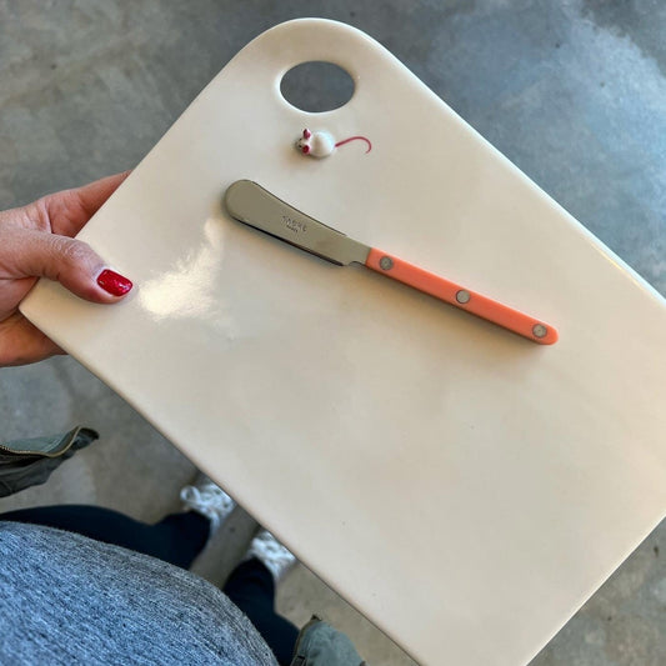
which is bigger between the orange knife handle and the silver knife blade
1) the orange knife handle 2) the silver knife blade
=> 1)
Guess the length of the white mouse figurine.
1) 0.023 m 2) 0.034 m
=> 2)
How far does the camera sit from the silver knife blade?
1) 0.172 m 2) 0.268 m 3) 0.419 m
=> 3)
